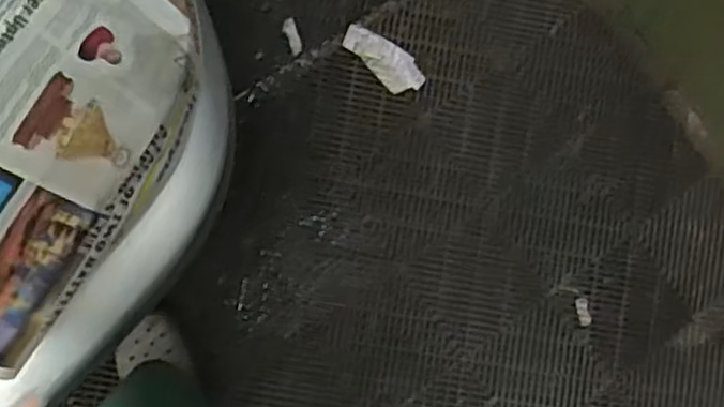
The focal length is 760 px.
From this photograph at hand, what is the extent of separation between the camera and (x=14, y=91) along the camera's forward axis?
0.520m

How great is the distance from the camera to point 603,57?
1.459 meters

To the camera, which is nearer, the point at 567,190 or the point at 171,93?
the point at 171,93

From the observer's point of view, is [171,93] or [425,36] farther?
[425,36]

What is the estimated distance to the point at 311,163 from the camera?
142.3 centimetres

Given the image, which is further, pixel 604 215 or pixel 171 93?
pixel 604 215

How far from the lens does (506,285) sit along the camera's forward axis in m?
1.409

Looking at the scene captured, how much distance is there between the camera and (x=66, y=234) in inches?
24.14

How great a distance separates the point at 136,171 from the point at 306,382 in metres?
0.802

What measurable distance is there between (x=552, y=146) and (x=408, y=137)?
271 millimetres

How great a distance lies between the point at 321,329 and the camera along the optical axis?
54.65 inches

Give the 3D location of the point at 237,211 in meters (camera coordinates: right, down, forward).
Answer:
(-0.228, 0.015, 1.397)

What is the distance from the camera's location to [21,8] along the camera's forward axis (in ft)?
1.622

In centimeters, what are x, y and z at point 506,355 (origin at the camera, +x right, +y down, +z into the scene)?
(26.4, 27.8, 140.3)

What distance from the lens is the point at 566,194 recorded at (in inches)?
56.62

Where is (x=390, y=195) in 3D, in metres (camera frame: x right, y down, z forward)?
(0.053, -0.015, 1.417)

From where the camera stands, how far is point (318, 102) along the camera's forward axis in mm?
1433

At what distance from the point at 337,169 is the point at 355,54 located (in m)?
0.219

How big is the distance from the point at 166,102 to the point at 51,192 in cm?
12.0

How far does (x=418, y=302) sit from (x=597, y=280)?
0.342 meters

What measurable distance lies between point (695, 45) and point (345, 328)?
852 mm
